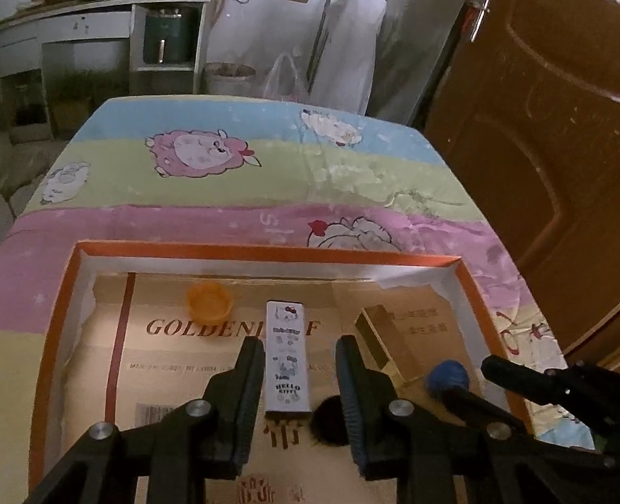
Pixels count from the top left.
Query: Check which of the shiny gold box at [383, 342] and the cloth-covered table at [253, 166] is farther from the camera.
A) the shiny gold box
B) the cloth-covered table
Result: B) the cloth-covered table
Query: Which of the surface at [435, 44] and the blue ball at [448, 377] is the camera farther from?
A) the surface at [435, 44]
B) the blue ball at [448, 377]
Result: A) the surface at [435, 44]
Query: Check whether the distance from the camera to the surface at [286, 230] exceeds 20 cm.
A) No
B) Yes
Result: B) Yes
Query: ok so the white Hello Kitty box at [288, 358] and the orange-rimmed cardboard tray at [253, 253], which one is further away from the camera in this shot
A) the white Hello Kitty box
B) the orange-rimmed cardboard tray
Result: B) the orange-rimmed cardboard tray
